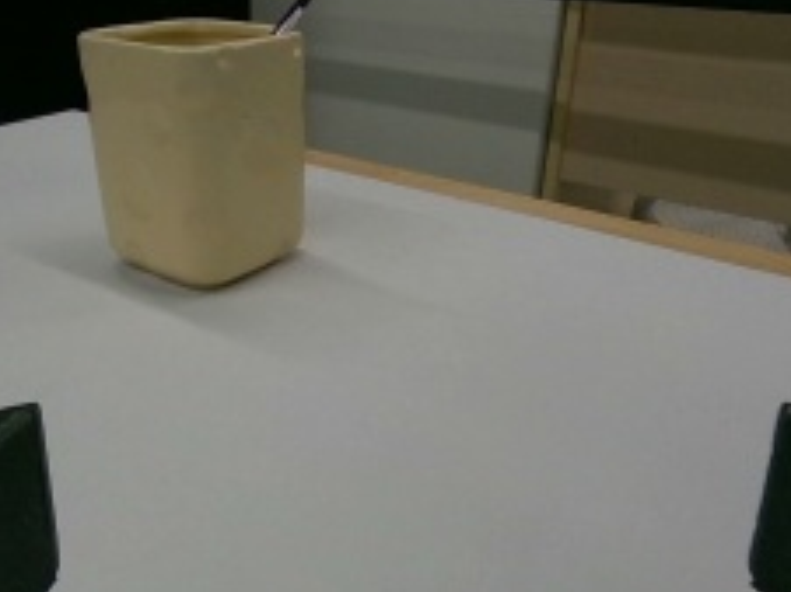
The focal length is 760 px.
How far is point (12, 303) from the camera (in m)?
0.355
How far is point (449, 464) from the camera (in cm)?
25.3
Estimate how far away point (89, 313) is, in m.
0.346
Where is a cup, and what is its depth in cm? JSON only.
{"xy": [194, 145], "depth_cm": 32.3}
